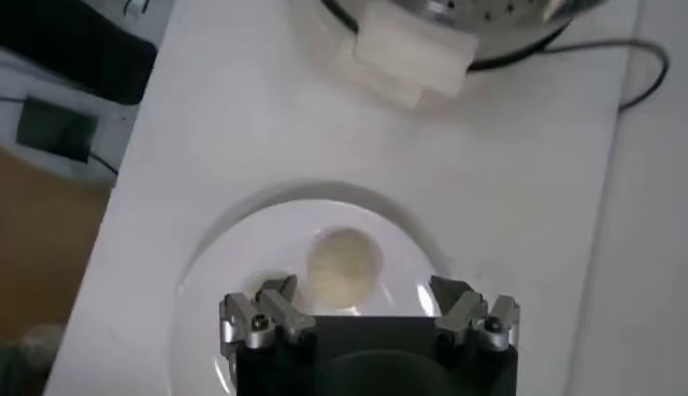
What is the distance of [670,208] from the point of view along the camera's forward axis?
392mm

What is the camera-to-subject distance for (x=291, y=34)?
0.43 metres

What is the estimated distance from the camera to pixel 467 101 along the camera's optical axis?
457 mm

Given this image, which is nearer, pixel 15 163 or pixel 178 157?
pixel 178 157

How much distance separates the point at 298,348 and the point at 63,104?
1022mm

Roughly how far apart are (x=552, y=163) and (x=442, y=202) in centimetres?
16.3

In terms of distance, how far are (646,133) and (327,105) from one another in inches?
15.83

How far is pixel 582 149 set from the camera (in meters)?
0.48

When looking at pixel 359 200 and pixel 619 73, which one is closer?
pixel 359 200

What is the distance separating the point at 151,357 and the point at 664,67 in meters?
0.72

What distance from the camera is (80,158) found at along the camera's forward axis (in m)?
0.87

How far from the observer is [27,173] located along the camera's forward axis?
1.04m

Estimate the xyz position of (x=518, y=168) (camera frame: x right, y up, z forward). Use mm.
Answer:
(223, 44, 463)

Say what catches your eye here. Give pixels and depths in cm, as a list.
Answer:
- plate (247, 248): 38.9 cm

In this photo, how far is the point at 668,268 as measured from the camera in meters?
0.38

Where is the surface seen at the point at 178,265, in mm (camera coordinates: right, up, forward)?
(-187, -70, 392)

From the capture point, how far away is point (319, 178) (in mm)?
423

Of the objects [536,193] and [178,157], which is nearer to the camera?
[178,157]
